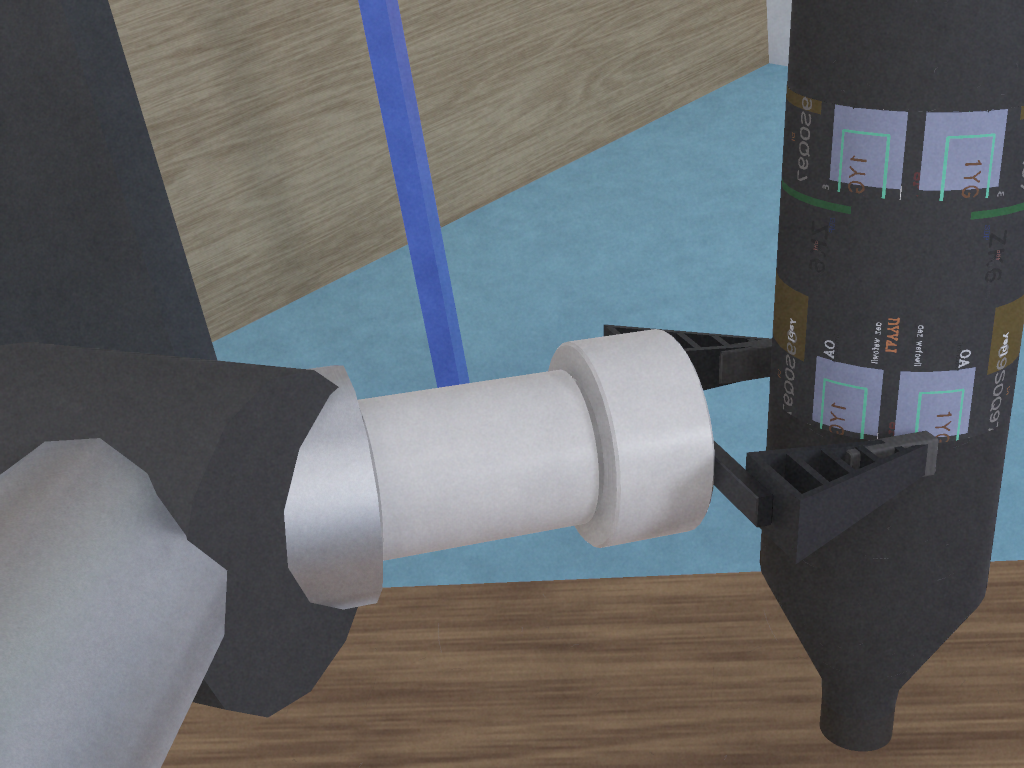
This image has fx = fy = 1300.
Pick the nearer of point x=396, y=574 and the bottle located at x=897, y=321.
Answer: bottle located at x=897, y=321
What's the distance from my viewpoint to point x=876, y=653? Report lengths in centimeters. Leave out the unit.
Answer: 49.7
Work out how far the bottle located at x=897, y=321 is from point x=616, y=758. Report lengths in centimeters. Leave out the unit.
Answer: 29.1
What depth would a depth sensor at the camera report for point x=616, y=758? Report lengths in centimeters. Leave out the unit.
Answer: 63.1
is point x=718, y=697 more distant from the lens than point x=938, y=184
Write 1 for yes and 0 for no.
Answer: 1
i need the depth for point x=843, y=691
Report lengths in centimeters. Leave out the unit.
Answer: 52.9
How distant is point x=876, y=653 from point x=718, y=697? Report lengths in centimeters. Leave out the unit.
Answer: 17.1
